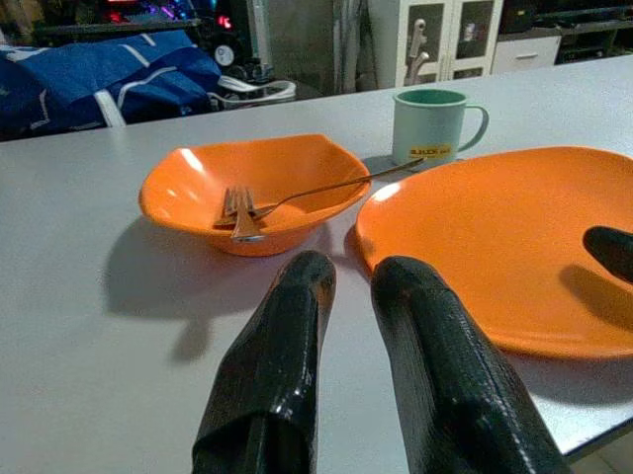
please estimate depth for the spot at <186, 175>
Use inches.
14.6 inches from the camera.

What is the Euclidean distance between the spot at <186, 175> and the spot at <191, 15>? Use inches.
Approximately 40.0 inches.

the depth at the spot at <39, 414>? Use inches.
8.4 inches.

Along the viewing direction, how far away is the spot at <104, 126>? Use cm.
About 70.7 centimeters.

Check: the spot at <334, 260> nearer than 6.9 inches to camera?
No.

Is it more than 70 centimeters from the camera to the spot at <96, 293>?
No.

